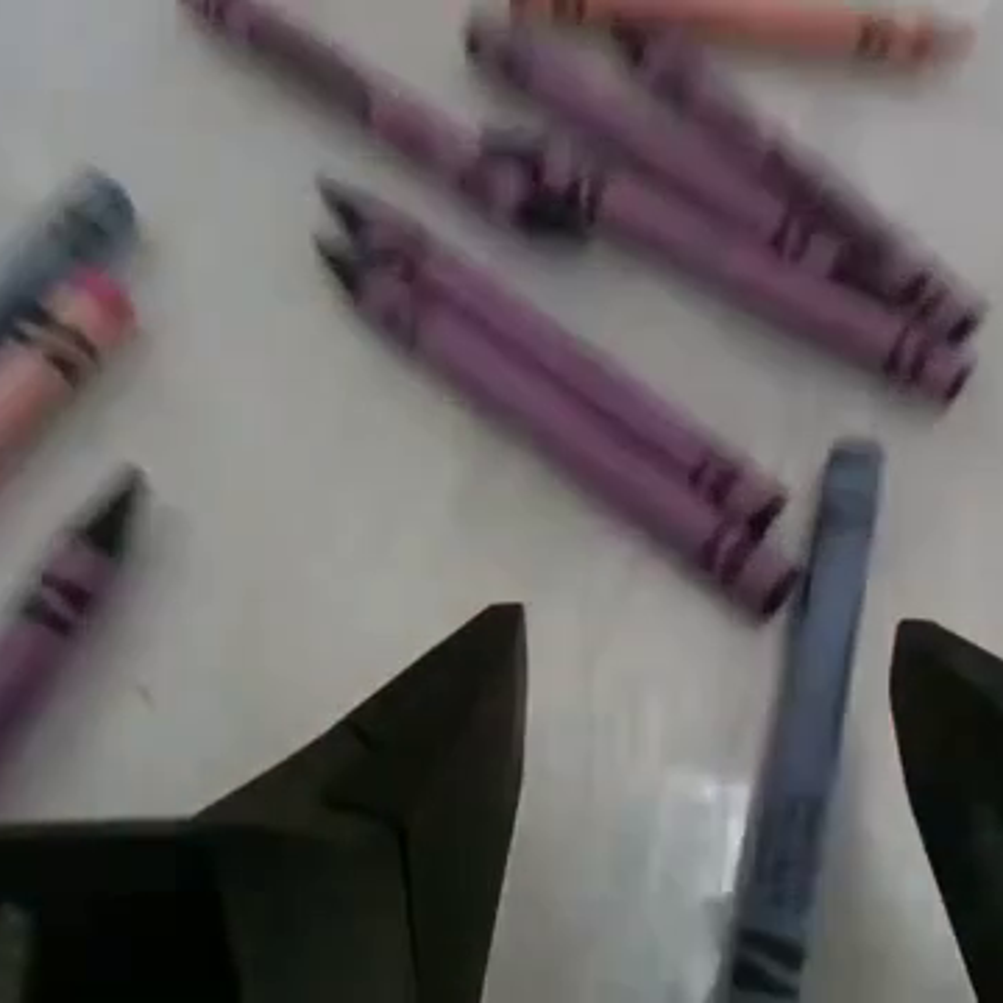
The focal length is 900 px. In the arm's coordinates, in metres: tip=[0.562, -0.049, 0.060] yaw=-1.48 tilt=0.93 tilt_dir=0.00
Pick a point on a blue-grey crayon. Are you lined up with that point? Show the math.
Blue-grey crayon: pixel (798, 709)
Where the gripper would land if lowered straight down: (679, 712)
Offset right in the picture ≈ 0.016 m
Offset up in the picture ≈ -0.001 m
Picture right, in the arm's axes = (cos(yaw), sin(yaw)) = (cos(-1.48), sin(-1.48)) = (0.091, -0.996)
Picture up, in the arm's axes = (-sin(yaw), cos(yaw)) = (0.996, 0.091)
Move = offset right × picture right + offset up × picture up = 0.016 × (0.091, -0.996) + (-0.001) × (0.996, 0.091) = (0.000, -0.016) m
Target = tip + move = (0.562, -0.049) + (0.000, -0.016) = (0.562, -0.065) m
Length of the move = √(0.000² + (-0.016)²) = 0.016 m
Lined up (within 0.02 m)? 0.016 < 0.02, so yes
